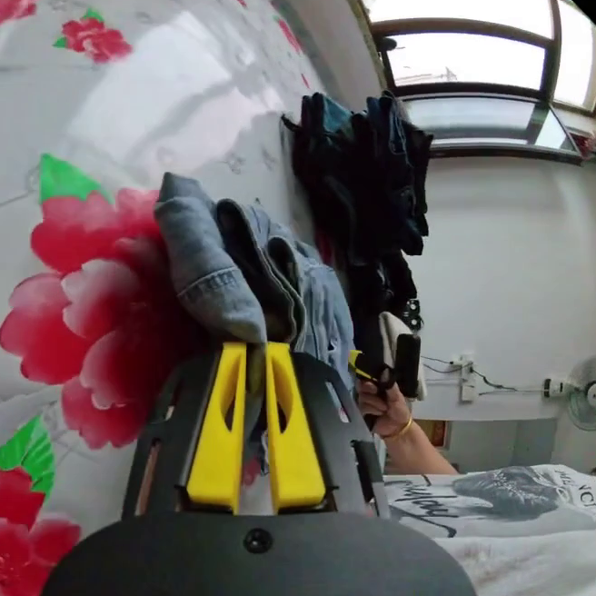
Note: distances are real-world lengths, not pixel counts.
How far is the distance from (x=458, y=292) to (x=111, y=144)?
215.1cm

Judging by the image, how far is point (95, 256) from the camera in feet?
0.484

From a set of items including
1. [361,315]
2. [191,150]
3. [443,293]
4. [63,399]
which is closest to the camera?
[63,399]

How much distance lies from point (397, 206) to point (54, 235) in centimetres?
63.9

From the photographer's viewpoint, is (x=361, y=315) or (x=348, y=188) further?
(x=361, y=315)

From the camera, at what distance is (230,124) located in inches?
13.70

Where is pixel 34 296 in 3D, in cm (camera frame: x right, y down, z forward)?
(-15.8, -0.9, 10.3)

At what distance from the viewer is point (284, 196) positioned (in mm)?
504

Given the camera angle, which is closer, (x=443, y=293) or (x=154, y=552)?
(x=154, y=552)

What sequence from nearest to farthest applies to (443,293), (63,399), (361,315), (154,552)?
1. (154,552)
2. (63,399)
3. (361,315)
4. (443,293)

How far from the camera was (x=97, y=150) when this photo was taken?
0.496ft

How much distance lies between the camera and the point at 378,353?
3.058 feet

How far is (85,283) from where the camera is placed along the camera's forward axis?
0.138 m

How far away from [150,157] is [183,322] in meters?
0.167

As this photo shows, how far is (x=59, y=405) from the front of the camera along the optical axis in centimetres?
10.5

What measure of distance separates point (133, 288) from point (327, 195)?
540mm

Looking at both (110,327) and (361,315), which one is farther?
(361,315)

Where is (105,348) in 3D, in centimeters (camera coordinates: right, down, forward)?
(-13.5, 3.1, 14.6)

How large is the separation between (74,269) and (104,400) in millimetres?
95

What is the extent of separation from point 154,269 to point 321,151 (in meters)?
0.467

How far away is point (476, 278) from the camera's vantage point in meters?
1.760

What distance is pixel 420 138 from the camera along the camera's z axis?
0.550m

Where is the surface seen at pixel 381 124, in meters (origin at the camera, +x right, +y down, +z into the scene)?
(0.197, -0.396, 0.509)
